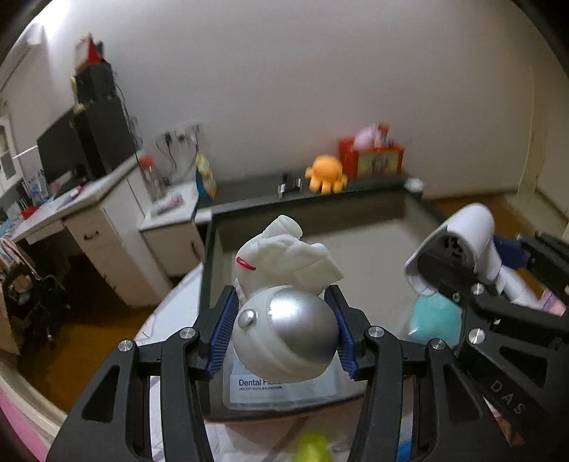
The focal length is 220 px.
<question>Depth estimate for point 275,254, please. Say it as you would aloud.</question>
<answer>nine centimetres</answer>
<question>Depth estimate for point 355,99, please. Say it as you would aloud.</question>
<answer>ninety-nine centimetres</answer>
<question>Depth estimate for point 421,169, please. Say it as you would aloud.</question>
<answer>one hundred twenty-nine centimetres</answer>
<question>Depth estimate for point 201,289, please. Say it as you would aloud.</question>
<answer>eighteen centimetres</answer>
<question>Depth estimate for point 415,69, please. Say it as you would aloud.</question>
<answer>eighty-five centimetres</answer>
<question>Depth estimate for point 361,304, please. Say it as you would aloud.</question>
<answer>twenty centimetres</answer>
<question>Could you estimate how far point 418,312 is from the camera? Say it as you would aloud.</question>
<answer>fifteen centimetres</answer>
